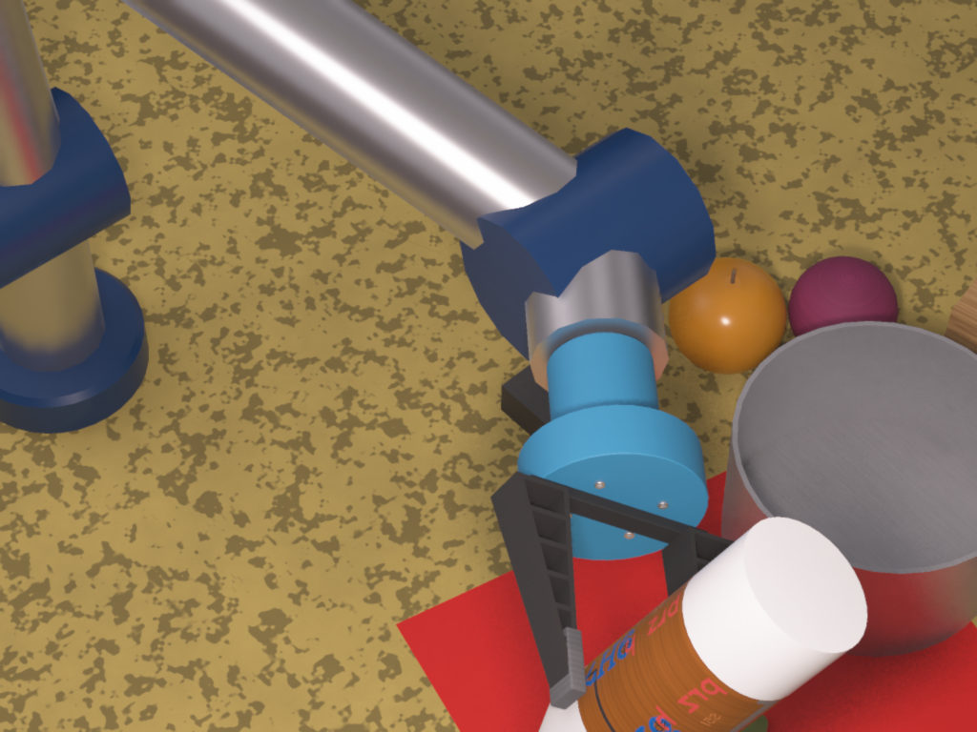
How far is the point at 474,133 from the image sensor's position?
3.690 ft

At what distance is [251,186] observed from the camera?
5.101ft

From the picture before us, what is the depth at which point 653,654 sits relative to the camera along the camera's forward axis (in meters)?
0.95

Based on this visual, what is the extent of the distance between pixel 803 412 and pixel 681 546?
14.92 inches

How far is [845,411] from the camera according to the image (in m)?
1.44

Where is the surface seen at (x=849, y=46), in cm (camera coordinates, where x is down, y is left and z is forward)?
(-22.0, -24.8, 163.5)

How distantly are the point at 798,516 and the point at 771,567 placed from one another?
49.1cm

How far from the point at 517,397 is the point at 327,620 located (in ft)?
0.59

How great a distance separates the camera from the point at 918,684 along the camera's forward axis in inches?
52.85

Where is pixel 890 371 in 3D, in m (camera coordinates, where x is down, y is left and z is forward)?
(0.003, -0.237, 1.404)

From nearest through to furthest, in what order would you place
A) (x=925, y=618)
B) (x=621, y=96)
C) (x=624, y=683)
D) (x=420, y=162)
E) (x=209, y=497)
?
(x=624, y=683), (x=420, y=162), (x=925, y=618), (x=209, y=497), (x=621, y=96)

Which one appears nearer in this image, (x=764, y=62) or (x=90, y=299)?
(x=90, y=299)

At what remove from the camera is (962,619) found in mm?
1350

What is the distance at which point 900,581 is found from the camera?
4.205 feet

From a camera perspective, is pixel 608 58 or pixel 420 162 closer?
pixel 420 162

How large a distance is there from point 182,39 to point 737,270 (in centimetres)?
42.9

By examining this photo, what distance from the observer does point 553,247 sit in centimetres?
110.8
